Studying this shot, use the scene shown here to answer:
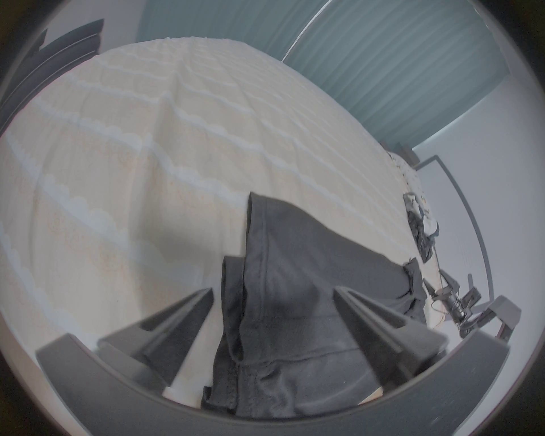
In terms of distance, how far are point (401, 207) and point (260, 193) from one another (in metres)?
0.703

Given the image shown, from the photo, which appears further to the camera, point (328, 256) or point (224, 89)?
point (224, 89)

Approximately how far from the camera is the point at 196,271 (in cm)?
9.4

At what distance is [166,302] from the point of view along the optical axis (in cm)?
7.4

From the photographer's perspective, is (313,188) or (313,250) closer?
(313,250)

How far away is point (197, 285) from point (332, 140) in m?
0.411

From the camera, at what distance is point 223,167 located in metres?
0.140

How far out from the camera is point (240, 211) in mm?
131

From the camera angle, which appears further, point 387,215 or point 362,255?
point 387,215

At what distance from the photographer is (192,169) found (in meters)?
0.121

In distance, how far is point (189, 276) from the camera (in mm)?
90

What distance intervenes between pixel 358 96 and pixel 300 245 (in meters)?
1.633

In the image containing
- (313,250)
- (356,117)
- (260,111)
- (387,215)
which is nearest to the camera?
(313,250)

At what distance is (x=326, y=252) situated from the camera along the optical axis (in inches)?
6.68

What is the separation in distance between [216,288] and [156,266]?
44 mm

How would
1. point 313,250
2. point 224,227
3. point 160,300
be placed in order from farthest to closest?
1. point 313,250
2. point 224,227
3. point 160,300

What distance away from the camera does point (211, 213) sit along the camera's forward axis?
4.57 inches

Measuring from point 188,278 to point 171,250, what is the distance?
23 millimetres

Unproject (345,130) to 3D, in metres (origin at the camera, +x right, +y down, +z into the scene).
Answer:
(0.283, -0.339, 0.482)

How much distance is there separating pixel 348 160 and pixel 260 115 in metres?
0.253

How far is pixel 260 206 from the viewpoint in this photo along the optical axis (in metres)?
0.142

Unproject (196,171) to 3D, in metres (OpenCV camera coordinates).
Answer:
(-0.069, -0.044, 0.123)

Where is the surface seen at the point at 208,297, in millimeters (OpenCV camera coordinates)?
(-41, 50, 82)
